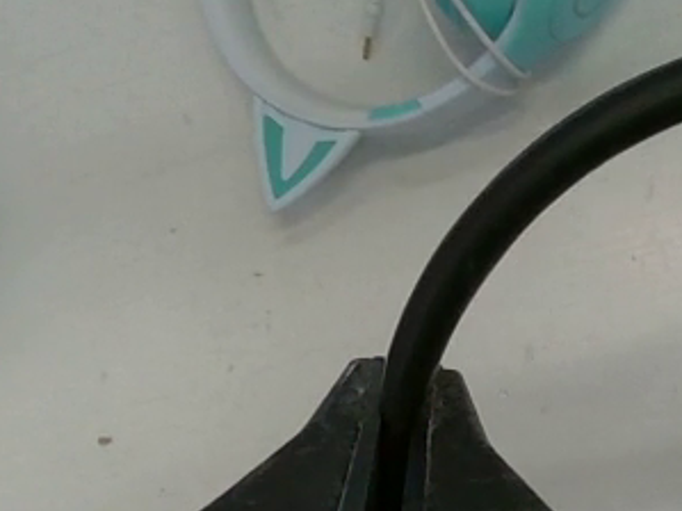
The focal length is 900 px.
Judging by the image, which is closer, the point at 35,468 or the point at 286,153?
the point at 286,153

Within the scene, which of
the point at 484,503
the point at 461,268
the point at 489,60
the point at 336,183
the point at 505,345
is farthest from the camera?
the point at 336,183

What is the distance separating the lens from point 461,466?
0.097m

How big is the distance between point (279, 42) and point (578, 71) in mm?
137

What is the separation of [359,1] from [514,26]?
3.91 inches

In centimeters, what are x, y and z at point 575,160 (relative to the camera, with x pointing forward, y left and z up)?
(10.8, -2.9, 1.2)

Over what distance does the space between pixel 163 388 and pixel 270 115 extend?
0.134 m

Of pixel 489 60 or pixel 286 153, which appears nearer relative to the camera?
pixel 489 60

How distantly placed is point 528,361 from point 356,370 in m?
0.240

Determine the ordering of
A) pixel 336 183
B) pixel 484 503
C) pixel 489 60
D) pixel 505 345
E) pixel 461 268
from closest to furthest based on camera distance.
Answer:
pixel 484 503
pixel 461 268
pixel 489 60
pixel 505 345
pixel 336 183

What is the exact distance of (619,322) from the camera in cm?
35.5

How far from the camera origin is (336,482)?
0.309 ft

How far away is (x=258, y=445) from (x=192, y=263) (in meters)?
0.088

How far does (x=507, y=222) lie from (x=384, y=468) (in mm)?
36

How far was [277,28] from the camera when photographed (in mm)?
419

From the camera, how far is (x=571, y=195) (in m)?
0.367

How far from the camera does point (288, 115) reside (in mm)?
382

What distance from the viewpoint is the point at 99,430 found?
1.397 ft

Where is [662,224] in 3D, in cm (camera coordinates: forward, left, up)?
(35.4, -13.1, 1.3)

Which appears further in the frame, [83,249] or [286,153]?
[83,249]

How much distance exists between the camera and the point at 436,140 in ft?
1.277

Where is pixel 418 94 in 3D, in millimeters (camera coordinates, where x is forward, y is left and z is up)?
(393, -34, 70)

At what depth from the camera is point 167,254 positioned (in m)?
0.424
